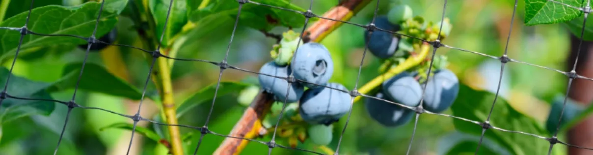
Question: Find the real distance, not the image one, between the blueberry at (324, 105) and the blueberry cluster at (411, 78). Measure in inches. Number only.
Answer: 1.4

Question: how far away is the blueberry at (324, 105) from the camera in this shot
Measure in inches. Number only.
Answer: 11.5

Question: The blueberry cluster at (411, 78) is how far from the camera? Measure in inches. Number only.
Answer: 12.3

Question: Tell me the distance between the camera and the green leaf at (96, 81). Measure in inches. Number only.
Answer: 13.5

Question: Say whether point (275, 17) is located less than 9 inches from the camera that shot this. (Y/N)
Answer: N

Question: Camera-to-point (417, 37) range? Measure in inches. Number only.
Answer: 12.2

Question: Depth to point (339, 103), please. Measure in inches. Number only.
Answer: 11.7

